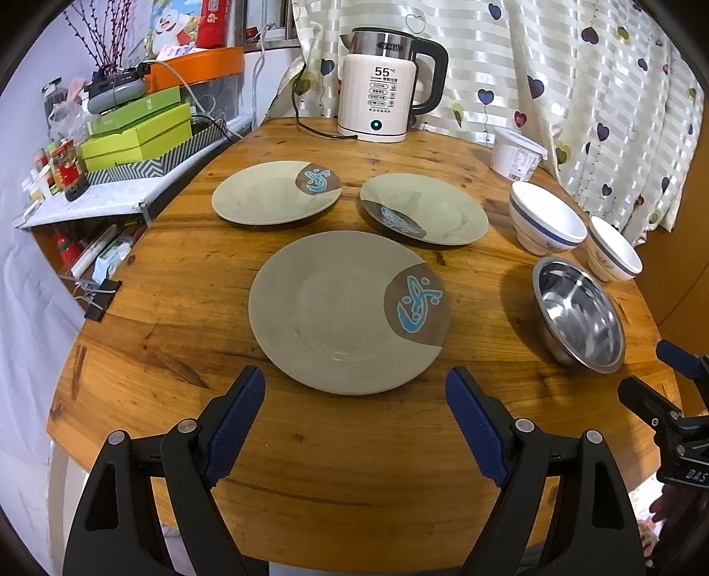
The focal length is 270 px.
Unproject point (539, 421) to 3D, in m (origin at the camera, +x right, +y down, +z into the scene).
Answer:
(0.143, 0.095, 0.155)

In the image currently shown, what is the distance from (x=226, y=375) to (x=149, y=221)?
0.379 metres

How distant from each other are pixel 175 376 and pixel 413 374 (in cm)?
16.5

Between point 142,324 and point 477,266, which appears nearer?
point 142,324

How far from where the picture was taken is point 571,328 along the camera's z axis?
0.689 feet

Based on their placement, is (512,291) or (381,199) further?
(381,199)

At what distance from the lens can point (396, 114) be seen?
426mm

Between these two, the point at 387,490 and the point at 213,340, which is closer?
the point at 387,490

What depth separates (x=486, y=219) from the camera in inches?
10.93

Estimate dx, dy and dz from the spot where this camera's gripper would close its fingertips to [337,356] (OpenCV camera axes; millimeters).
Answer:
(-9, 5, 47)

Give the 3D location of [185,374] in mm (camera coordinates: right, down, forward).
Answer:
(-118, 55, 161)

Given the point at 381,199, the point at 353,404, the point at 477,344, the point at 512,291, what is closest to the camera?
the point at 353,404

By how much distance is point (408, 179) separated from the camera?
1.069 feet

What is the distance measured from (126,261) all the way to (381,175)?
12.74 inches

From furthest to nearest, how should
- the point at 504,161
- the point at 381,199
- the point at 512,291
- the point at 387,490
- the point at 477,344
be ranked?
the point at 504,161, the point at 381,199, the point at 512,291, the point at 477,344, the point at 387,490

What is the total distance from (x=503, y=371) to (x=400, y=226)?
16.1cm

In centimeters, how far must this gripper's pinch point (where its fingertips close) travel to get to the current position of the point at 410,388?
6.3

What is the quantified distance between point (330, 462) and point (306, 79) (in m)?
0.781

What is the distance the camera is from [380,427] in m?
0.154

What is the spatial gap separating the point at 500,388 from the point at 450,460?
6.7cm

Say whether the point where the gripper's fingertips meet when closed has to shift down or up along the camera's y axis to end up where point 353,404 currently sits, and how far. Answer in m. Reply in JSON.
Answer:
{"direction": "down", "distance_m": 0.033}

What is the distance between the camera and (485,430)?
2.87 inches

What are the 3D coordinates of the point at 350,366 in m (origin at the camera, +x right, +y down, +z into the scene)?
(-0.001, 0.045, 0.172)

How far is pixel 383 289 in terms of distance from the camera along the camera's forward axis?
21.9 centimetres

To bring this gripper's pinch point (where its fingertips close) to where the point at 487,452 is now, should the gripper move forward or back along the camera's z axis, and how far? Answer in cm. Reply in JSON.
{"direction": "back", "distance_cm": 6.2}

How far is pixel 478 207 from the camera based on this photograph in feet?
0.972

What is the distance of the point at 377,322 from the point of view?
199mm
